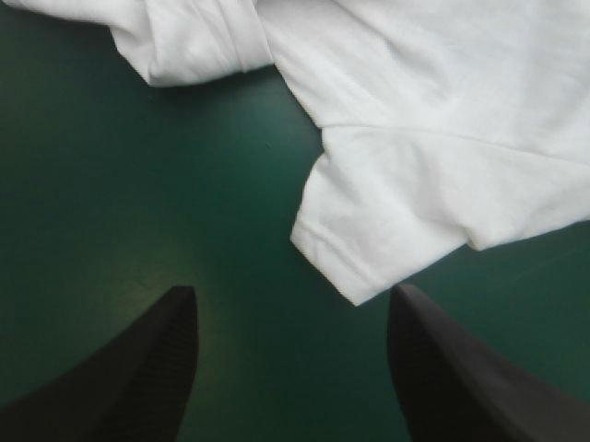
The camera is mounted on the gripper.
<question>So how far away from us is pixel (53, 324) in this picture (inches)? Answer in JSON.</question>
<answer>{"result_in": 10.2}</answer>
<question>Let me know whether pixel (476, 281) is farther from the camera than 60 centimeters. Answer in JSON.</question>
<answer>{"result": false}</answer>
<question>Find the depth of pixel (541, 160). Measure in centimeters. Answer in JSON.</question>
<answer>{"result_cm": 23.7}</answer>
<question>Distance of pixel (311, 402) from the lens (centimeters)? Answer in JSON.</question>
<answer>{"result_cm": 25.2}</answer>
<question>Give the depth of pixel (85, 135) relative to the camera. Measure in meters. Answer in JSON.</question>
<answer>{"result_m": 0.253}</answer>
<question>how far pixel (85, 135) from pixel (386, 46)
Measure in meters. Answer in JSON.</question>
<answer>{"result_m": 0.170}</answer>
